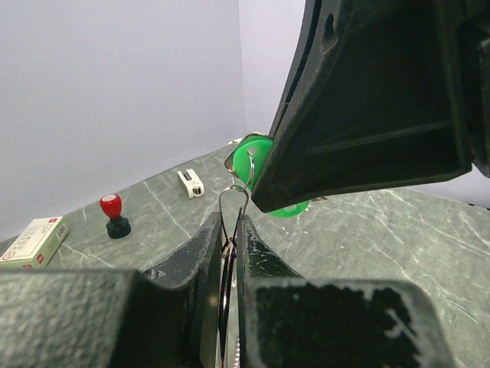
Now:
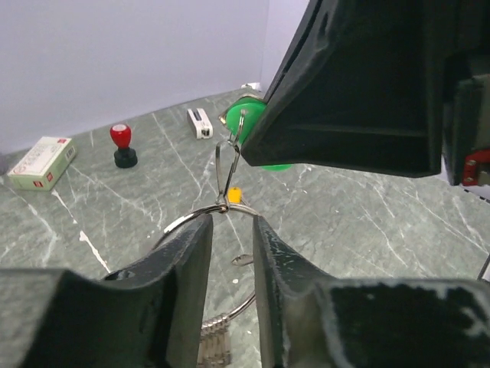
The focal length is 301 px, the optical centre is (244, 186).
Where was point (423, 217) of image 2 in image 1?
[433, 238]
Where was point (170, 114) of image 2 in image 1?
[161, 179]
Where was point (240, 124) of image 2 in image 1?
moved
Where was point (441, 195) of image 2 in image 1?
[446, 212]
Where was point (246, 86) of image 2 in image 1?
[232, 142]
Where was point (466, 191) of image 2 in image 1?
[471, 205]
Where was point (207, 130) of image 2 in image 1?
[199, 188]
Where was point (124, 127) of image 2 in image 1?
[114, 196]
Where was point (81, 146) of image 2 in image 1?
[73, 223]
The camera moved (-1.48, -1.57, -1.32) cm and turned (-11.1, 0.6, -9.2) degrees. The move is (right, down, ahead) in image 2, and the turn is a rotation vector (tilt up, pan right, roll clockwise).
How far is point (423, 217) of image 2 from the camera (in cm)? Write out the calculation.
Same point in image 1: (433, 238)
Lens distortion: small
With the camera's turn undone = (433, 238) rotated by (11.1, -0.6, 9.2) degrees = (418, 208)
Parallax in y = 208 - 217 = -9 px, too small to triangulate
Estimated depth: about 51.7 cm
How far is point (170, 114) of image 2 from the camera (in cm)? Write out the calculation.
Same point in image 1: (161, 179)
Lens distortion: small
With the camera's turn undone = (161, 179) rotated by (11.1, -0.6, 9.2) degrees = (162, 106)
Parallax in x = 162 - 170 = -8 px, too small to triangulate
Estimated depth: about 73.3 cm
